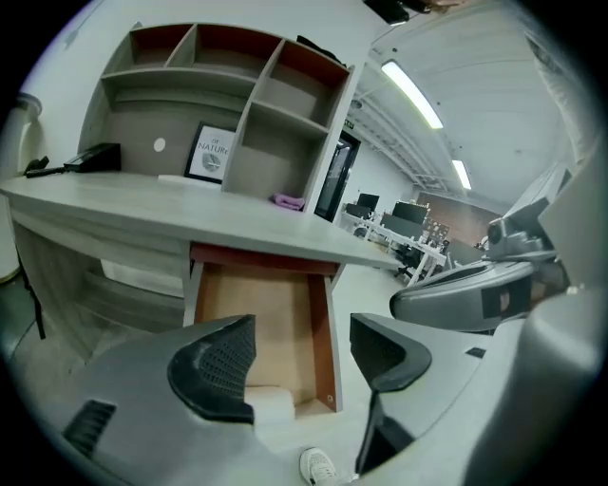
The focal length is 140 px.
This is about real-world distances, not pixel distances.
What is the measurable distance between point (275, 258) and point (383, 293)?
1976 mm

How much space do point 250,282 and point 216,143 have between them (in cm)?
47.6

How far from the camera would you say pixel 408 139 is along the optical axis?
2129 millimetres

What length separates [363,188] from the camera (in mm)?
3544

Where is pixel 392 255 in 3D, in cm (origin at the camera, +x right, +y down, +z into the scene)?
(194.3, 30.3, 275.0)

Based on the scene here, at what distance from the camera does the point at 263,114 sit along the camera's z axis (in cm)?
34.4

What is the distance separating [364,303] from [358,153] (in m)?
3.491

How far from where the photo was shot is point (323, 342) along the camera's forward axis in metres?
0.192

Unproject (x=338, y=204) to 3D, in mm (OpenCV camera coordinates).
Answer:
(951, -978, 3596)

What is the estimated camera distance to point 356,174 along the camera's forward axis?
334.4 centimetres

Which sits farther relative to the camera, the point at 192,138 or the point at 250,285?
the point at 192,138

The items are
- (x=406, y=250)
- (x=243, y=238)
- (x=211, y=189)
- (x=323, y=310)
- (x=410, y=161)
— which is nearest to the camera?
(x=243, y=238)

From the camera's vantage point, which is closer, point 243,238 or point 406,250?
point 243,238

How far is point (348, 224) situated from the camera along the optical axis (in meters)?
3.814

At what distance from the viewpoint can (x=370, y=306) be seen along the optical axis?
136.7cm

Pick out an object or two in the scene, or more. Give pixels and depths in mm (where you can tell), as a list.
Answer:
- open drawer (258,305): 209 mm
- small white block (272,405)

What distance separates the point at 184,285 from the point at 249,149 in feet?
1.566

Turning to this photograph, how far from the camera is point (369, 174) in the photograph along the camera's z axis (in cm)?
342.2
